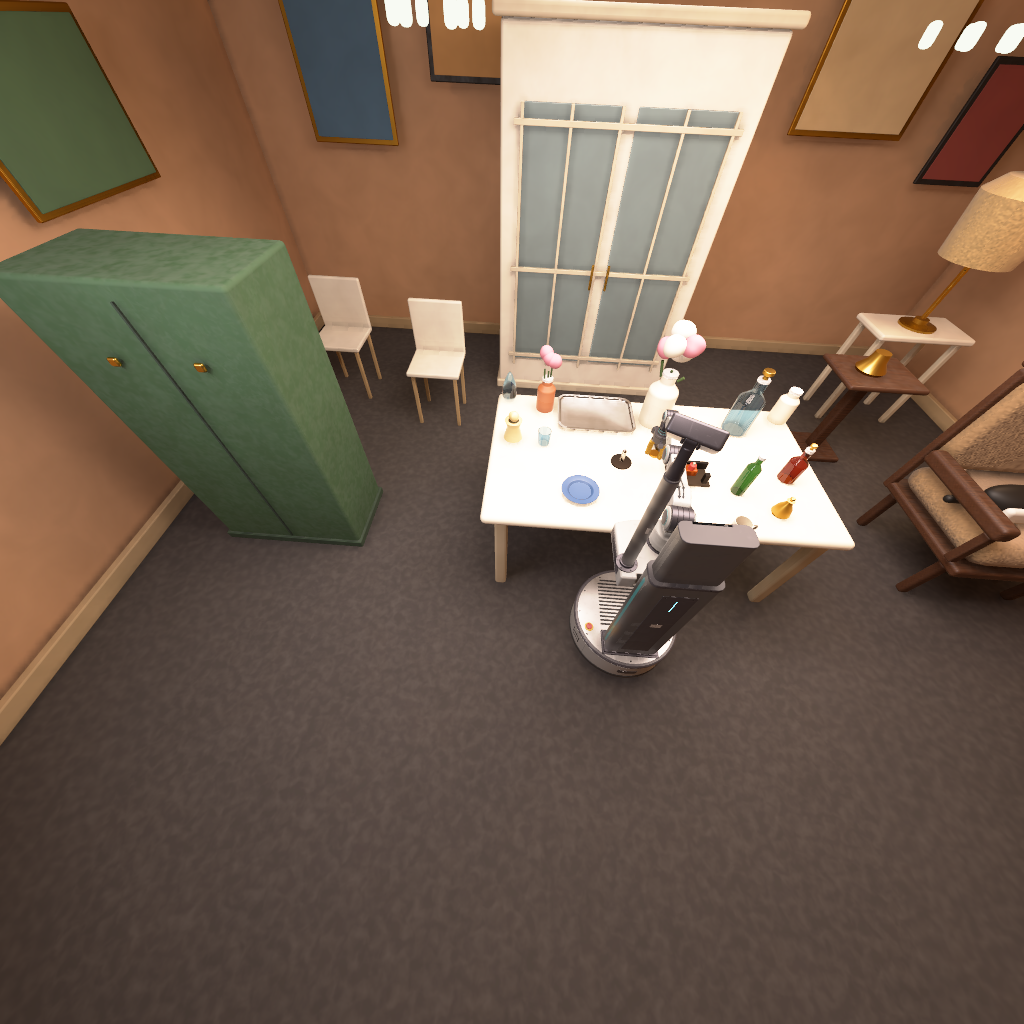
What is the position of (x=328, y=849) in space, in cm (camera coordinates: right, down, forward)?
(-80.6, 148.3, 165.4)

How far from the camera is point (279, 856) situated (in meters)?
1.636

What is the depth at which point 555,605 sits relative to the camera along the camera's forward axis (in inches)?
93.56

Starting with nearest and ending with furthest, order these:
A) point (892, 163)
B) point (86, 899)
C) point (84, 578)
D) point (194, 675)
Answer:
point (86, 899), point (194, 675), point (84, 578), point (892, 163)

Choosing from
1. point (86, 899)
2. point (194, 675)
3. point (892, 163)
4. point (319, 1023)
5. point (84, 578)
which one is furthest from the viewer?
point (892, 163)

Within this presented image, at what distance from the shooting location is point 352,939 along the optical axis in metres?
1.495

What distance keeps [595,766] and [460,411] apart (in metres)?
2.897

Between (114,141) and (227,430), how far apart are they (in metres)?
1.892

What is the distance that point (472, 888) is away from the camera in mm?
1593

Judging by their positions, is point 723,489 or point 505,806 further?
point 723,489

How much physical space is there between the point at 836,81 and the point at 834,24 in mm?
300

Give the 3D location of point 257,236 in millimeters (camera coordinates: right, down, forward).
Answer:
(-2277, -2465, 3369)

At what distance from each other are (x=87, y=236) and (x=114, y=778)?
2408 mm

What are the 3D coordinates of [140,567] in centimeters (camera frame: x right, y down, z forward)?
(-242.3, 36.2, 245.5)

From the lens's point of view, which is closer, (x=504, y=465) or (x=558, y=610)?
(x=504, y=465)

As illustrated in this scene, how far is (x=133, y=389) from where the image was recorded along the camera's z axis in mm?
1672

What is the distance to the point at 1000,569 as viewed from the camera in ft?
7.015

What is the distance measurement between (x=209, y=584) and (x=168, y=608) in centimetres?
23.3

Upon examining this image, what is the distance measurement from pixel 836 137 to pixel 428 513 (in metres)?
4.267

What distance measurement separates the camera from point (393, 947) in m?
1.486

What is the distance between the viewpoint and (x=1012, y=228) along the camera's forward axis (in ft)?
7.735

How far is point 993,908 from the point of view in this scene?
63.01 inches
